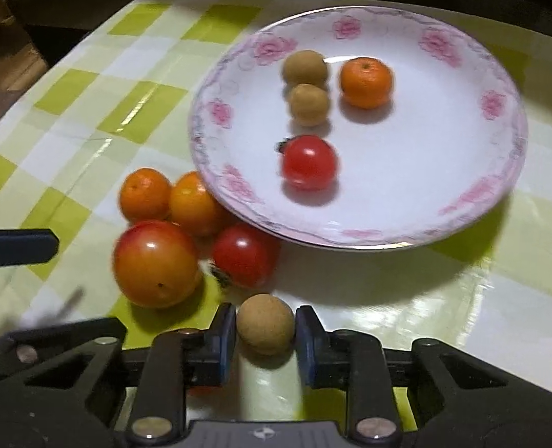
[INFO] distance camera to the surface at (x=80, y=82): 0.307 m
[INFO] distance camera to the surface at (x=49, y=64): 0.795 m
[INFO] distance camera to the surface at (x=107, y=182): 0.237 m
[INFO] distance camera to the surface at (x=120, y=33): 0.338 m
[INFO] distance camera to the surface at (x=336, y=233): 0.164 m
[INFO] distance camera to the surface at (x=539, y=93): 0.200 m
